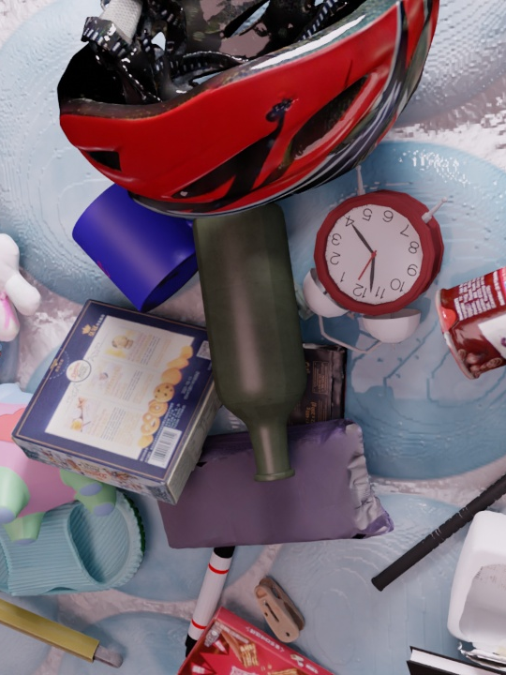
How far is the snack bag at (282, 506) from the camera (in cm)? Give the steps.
Edges: (159, 509), (372, 485)
True size ≈ 17.8 cm
Apparent size = √((372 − 159)² + (509 − 485)²) = 214 px
Focal length ≈ 860 px
Depth = focal length × true size / apparent size = 860 × 17.8 / 214 = 71.5 cm
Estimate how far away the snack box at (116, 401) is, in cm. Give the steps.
Edges: (47, 369), (212, 424)
True size ≈ 14.5 cm
Apparent size = √((212 − 47)² + (424 − 369)²) = 174 px
Depth = focal length × true size / apparent size = 860 × 14.5 / 174 = 71.7 cm
